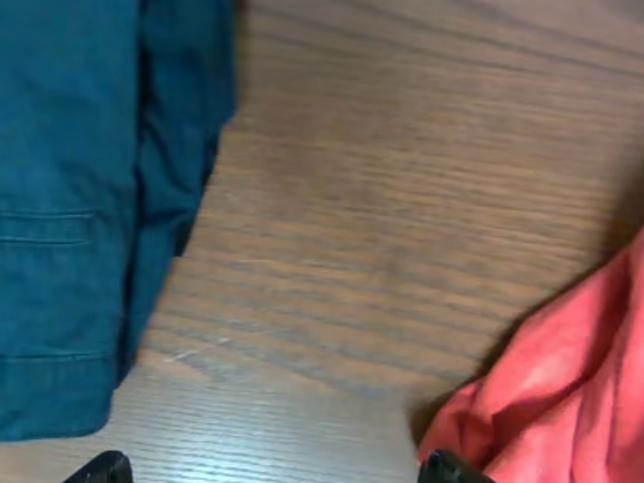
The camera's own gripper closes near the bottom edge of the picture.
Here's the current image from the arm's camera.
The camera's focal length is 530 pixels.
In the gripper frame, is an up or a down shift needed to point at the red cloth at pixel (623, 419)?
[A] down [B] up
A
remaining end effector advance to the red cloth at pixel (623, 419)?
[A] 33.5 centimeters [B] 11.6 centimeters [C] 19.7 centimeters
B
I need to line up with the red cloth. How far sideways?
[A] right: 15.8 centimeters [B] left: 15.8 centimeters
A
